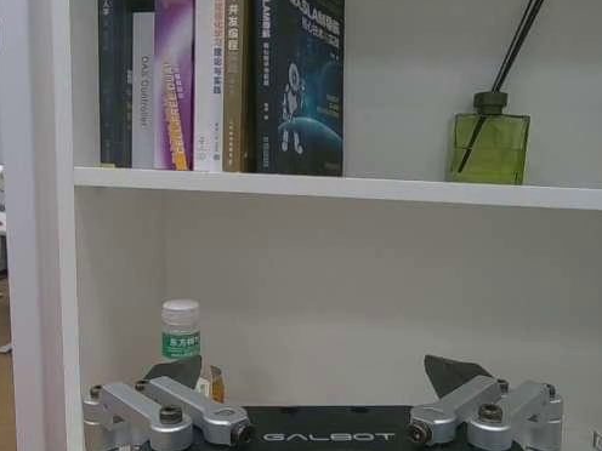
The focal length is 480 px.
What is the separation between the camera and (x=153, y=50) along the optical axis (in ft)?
1.64

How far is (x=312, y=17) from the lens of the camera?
21.85 inches

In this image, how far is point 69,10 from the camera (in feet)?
1.43

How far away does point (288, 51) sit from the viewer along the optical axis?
498mm

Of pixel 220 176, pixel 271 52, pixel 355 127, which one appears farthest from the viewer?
pixel 355 127

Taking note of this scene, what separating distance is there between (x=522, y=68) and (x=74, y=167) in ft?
1.78

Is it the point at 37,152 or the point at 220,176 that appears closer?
the point at 220,176

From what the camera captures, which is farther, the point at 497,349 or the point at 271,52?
the point at 497,349

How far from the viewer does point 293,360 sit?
68.3 centimetres

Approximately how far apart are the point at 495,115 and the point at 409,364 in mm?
349

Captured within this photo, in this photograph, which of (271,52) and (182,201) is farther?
(182,201)

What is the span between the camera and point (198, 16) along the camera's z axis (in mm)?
485

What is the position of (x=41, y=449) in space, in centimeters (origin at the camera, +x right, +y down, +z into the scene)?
(-41.8, 36.1, 73.5)

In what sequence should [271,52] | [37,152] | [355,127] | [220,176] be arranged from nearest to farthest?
[220,176] → [271,52] → [355,127] → [37,152]

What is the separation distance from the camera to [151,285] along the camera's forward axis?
0.64 m

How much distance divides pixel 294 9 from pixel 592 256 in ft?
1.61

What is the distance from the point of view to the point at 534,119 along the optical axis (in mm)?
625

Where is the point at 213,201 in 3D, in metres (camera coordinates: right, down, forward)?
(-0.122, -0.032, 0.663)

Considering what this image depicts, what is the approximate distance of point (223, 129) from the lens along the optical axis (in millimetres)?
473

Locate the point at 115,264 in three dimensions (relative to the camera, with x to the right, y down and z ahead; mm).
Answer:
(-209, 45, 533)

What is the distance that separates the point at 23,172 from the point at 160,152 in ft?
1.08

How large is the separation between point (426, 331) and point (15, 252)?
53.6cm

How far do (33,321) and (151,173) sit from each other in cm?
44.2
